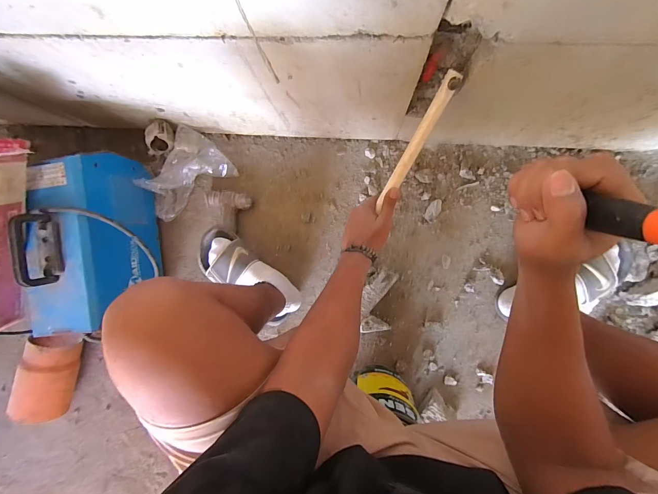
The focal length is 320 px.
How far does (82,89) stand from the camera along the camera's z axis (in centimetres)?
54.2

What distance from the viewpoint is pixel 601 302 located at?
2.261 feet

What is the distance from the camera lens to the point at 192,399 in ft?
0.989

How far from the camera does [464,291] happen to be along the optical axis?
0.710 m

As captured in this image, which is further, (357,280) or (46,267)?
(46,267)

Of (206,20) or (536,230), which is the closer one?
(536,230)

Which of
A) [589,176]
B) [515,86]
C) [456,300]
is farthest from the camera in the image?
[456,300]

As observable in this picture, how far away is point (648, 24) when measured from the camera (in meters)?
0.313

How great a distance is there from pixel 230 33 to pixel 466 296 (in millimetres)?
652

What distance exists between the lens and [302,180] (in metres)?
0.736

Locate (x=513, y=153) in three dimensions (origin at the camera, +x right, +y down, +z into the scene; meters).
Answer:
(0.402, -0.203, 0.696)

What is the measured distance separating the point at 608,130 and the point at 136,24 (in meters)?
0.759

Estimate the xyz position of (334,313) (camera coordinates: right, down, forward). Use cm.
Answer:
(0.6, 8.3, 40.1)

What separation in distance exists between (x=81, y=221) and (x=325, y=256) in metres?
0.476

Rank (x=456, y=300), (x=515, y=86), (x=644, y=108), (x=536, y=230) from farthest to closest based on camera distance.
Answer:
(x=456, y=300), (x=644, y=108), (x=515, y=86), (x=536, y=230)

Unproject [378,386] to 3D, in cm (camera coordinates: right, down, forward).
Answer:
(9.3, 26.7, 61.5)

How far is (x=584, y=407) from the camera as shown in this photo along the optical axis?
0.927ft

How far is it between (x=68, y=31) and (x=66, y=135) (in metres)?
0.525

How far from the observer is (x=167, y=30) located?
0.366m

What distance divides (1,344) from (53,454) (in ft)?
1.032

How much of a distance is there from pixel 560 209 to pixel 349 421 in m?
0.336

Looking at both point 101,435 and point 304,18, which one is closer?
point 304,18

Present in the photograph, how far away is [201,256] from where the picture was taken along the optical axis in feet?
2.222
